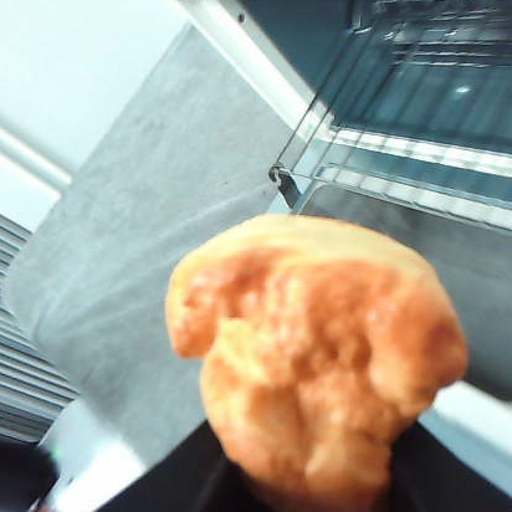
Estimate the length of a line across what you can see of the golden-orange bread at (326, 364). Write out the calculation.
True span ≈ 4.1 cm
Opposite edges: (210, 423), (450, 303)
Apparent span = √((450 − 210)² + (423 − 303)²) = 268 px
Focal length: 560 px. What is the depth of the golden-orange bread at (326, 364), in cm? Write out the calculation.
Distance from the camera = focal length × true span ÷ apparent span = 560 × 4.1 ÷ 268 = 8.6 cm
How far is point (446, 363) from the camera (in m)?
0.083
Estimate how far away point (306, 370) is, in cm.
8.0
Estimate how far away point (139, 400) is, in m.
0.491
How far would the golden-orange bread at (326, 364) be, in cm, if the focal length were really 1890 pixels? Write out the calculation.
Distance from the camera = focal length × true span ÷ apparent span = 1890 × 4.1 ÷ 268 = 28.9 cm
